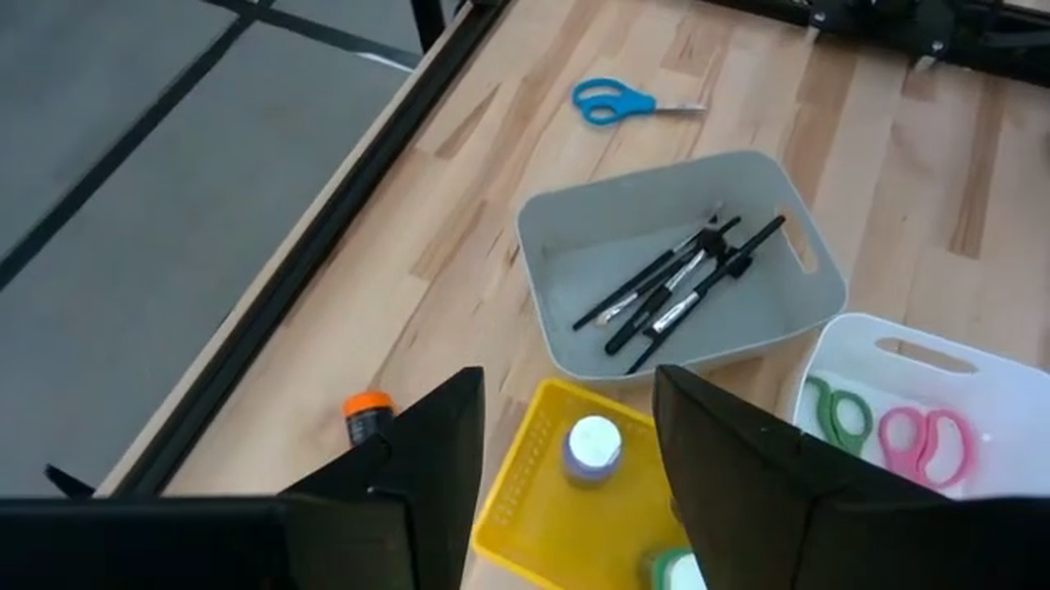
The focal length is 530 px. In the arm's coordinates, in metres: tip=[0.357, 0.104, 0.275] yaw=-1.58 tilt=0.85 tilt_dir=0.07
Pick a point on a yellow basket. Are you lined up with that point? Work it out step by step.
Yellow basket: pixel (570, 535)
Going straight down, the gripper lands at: (579, 528)
Error right in the image: about -0.006 m
Error up in the image: about -0.004 m
Image right, in the arm's axes = (cos(yaw), sin(yaw)) = (cos(-1.58), sin(-1.58)) = (-0.009, -1.000)
Image up, in the arm's axes = (-sin(yaw), cos(yaw)) = (1.000, -0.009)
Move = error right * image right + error up * image up = -0.006 * (-0.009, -1.000) + (-0.004) * (1.000, -0.009) = (-0.004, 0.006) m
Goal = tip + move = (0.357, 0.104) + (-0.004, 0.006) = (0.353, 0.110) m
Length of the move = sqrt((-0.004)^2 + 0.006^2) = 0.007 m
Lined up (within 0.02 m)? 0.007 < 0.02, so yes
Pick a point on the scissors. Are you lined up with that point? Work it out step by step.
Scissors: pixel (909, 458)
Going straight down, the gripper lands at: (579, 528)
Error right in the image: about 0.225 m
Error up in the image: about 0.041 m
Image right, in the arm's axes = (cos(yaw), sin(yaw)) = (cos(-1.58), sin(-1.58)) = (-0.009, -1.000)
Image up, in the arm's axes = (-sin(yaw), cos(yaw)) = (1.000, -0.009)
Move = error right * image right + error up * image up = 0.225 * (-0.009, -1.000) + 0.041 * (1.000, -0.009) = (0.039, -0.225) m
Goal = tip + move = (0.357, 0.104) + (0.039, -0.225) = (0.396, -0.121) m
Length of the move = sqrt(0.039^2 + (-0.225)^2) = 0.228 m
Lined up (within 0.02 m)? 0.228 >= 0.02, so no
